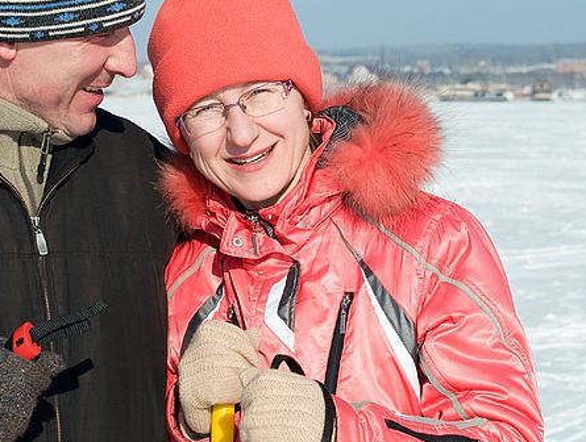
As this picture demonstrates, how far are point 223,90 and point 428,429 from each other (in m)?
0.82

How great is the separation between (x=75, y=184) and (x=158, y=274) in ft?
0.89

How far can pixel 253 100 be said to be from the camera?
8.00ft

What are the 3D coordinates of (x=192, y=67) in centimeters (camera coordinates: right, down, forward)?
(-21, -33, 243)

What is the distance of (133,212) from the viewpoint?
2.54 metres

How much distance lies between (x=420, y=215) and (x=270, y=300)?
1.18ft

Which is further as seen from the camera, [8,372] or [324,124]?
[324,124]

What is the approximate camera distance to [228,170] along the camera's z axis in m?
2.42

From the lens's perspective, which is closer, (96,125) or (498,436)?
(498,436)

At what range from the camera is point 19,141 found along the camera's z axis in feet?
7.82

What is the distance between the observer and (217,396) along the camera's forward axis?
2.25 metres

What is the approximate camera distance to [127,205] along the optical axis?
8.34ft

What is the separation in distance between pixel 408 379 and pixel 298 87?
681mm

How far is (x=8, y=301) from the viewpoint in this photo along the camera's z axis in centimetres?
226

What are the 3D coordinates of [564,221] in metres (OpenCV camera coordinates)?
(3.10, 0.00, 13.27)

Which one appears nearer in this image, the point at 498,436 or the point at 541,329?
the point at 498,436

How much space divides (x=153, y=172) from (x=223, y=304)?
1.30 ft

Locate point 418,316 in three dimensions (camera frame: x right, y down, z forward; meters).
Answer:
(0.25, 0.19, 2.30)

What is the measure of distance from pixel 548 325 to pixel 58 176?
636 cm

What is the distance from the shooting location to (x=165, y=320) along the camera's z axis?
251cm

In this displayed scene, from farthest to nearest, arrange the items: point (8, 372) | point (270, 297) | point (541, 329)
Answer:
point (541, 329), point (270, 297), point (8, 372)

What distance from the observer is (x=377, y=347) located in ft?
7.58

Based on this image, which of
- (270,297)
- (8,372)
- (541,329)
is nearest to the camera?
(8,372)
